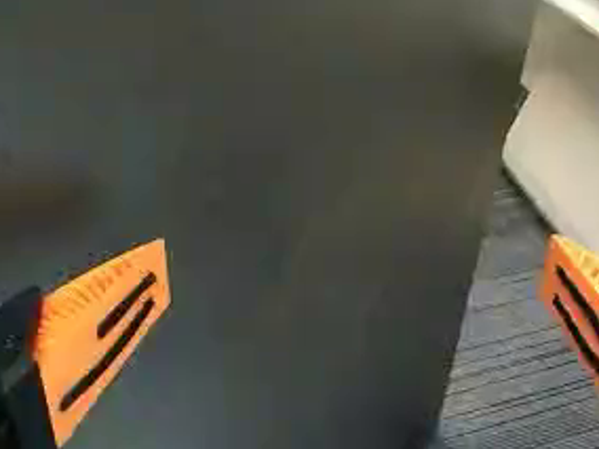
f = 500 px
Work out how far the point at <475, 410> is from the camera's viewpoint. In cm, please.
110.4 cm.
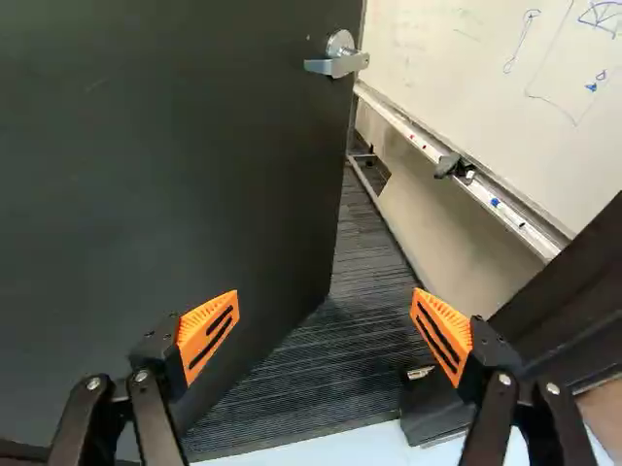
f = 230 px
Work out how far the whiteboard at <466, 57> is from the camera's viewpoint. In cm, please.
78.3 cm.
